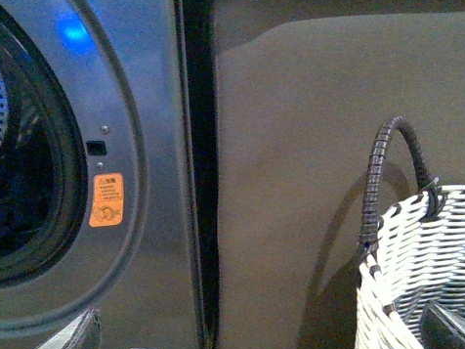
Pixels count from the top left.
**Question:** How far should I advance the hand so its fingertips are level with the grey-and-white woven basket seen at x=453, y=282? Use meters.
**Answer:** approximately 0.236 meters

**Question:** How far left/right must the TCP travel to sit in line with the grey-and-white woven basket seen at x=453, y=282? Use meters.
**Answer:** 0.229 meters right

